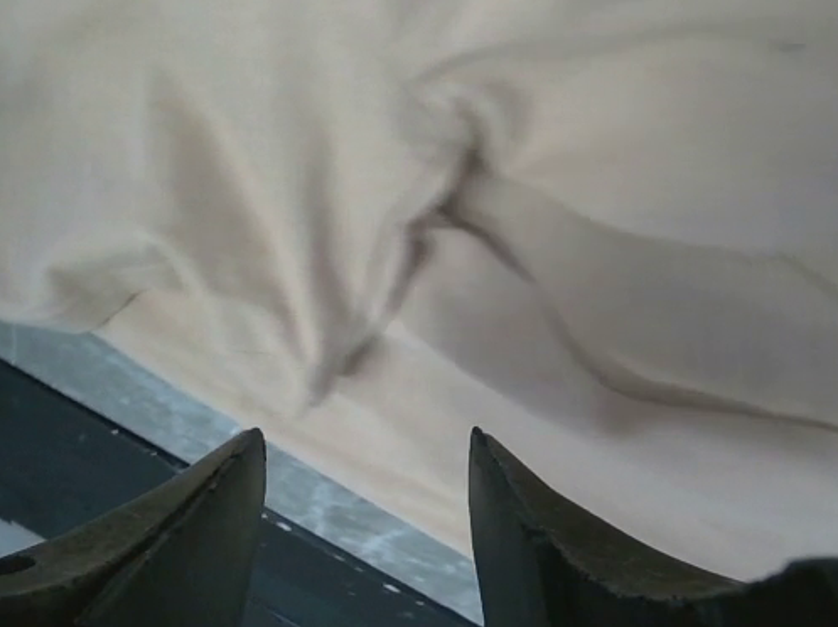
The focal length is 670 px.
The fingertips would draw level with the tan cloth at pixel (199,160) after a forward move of 74 mm.
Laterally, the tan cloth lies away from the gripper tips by 46 mm to the left.
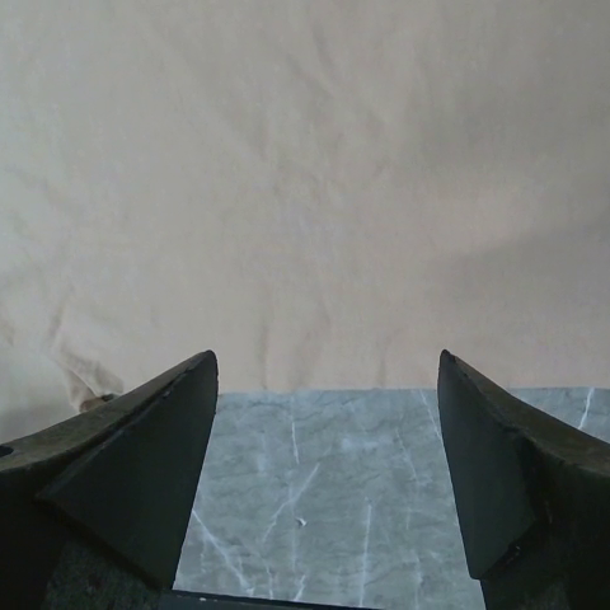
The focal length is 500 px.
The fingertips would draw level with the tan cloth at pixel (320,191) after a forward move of 116 mm.
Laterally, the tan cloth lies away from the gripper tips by 7 mm to the left.
